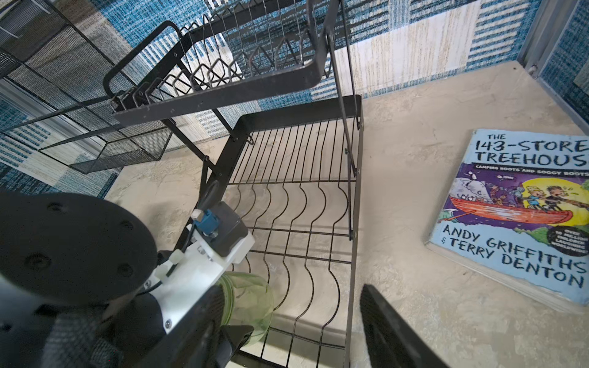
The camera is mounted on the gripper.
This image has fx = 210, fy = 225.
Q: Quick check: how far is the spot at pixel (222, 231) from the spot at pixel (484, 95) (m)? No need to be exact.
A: About 0.49 m
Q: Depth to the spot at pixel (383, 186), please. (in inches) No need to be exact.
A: About 14 in
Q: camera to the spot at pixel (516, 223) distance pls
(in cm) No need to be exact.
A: About 24 cm
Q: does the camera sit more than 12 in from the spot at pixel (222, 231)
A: No
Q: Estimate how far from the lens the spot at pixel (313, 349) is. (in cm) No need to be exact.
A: About 26 cm
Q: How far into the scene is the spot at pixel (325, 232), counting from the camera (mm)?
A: About 336 mm
